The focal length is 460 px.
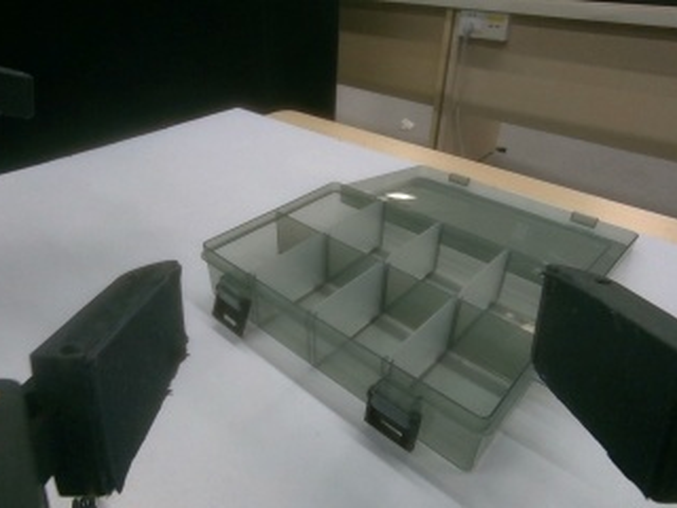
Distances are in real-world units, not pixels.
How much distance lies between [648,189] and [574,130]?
65.1 centimetres

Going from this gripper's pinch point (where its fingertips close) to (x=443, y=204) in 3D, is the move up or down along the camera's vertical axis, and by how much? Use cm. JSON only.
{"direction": "up", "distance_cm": 5.1}

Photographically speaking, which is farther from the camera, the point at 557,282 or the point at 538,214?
the point at 538,214

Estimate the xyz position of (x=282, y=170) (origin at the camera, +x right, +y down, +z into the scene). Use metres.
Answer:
(-0.060, -0.088, 0.484)

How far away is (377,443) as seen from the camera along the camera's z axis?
221 millimetres

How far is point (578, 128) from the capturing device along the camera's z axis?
155.3 cm

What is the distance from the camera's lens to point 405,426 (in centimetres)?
20.4

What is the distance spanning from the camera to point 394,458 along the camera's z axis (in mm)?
215

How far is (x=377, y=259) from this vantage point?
0.907 feet

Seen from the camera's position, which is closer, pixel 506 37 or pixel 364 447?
pixel 364 447

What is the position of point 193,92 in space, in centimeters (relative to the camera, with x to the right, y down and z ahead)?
(-20.8, -23.3, 65.0)

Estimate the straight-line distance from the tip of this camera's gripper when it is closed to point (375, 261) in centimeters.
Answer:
16.7

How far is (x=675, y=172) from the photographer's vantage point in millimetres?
2084

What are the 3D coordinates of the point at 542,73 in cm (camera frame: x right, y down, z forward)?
(67.5, -60.0, 154.9)

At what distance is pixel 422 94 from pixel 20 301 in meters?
1.833

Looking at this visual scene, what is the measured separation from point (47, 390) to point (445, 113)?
6.317 ft

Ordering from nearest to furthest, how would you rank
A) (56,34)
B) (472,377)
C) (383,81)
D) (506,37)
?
1. (472,377)
2. (56,34)
3. (506,37)
4. (383,81)

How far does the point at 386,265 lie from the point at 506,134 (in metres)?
2.454

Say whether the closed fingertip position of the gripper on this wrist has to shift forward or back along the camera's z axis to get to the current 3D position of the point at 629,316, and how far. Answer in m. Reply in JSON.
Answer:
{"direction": "back", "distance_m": 0.038}

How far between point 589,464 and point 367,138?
0.492m

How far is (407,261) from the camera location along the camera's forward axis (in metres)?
0.297

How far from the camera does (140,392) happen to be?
0.075m

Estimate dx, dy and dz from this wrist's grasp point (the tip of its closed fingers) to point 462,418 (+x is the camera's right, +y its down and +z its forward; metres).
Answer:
(0.047, 0.061, 0.079)

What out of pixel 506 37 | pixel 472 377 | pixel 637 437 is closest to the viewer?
pixel 637 437

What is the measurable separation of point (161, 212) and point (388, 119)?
2483 millimetres

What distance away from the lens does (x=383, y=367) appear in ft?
0.675

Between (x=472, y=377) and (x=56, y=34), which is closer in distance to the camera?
(x=472, y=377)
